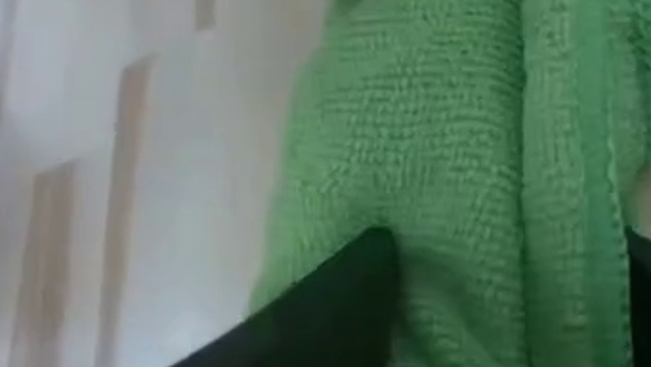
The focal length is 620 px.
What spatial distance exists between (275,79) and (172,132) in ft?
0.11

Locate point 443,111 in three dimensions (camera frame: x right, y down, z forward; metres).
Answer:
(0.020, -0.012, 0.104)

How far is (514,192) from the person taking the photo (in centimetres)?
9.7

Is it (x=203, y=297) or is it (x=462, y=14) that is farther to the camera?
(x=203, y=297)

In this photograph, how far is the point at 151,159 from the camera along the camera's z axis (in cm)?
17.1

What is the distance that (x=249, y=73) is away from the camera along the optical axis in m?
0.16

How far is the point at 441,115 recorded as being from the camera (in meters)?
0.10

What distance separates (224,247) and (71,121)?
0.08 meters

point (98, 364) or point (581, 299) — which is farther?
point (98, 364)

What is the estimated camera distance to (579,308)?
0.09 metres

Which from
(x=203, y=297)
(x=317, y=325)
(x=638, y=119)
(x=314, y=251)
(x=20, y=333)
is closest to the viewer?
(x=317, y=325)

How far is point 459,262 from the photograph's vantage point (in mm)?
98

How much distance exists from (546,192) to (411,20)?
0.134ft

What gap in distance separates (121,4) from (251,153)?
0.08 m

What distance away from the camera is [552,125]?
9.3cm

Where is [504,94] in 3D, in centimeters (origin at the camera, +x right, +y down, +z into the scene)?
(3.1, -1.5, 10.1)

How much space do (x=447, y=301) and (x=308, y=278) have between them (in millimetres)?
26

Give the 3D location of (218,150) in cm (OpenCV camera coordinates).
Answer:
(-2.5, -0.8, 15.6)

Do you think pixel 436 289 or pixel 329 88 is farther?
pixel 329 88

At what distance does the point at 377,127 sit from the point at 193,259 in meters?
0.07

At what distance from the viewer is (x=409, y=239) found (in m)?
0.10

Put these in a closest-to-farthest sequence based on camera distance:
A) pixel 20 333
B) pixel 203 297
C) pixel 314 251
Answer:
pixel 314 251
pixel 203 297
pixel 20 333

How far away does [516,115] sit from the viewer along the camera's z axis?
0.330 feet
